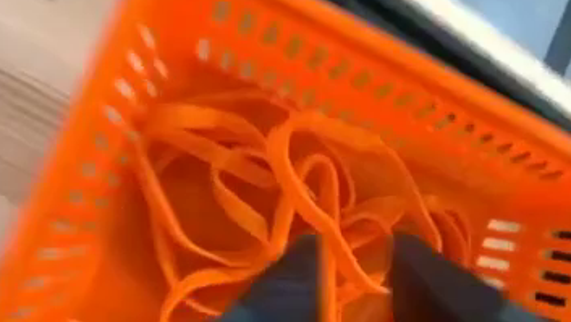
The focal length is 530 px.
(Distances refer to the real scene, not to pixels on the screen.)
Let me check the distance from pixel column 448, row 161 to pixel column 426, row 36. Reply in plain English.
Pixel column 448, row 161 and pixel column 426, row 36 are 44 mm apart.

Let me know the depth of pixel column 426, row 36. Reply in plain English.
From the lens, pixel column 426, row 36 is about 180 mm away.

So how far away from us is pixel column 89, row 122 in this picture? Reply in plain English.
Measured from the camera, pixel column 89, row 122 is 114 mm away.

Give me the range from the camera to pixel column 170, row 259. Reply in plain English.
Pixel column 170, row 259 appears at a camera distance of 162 mm.

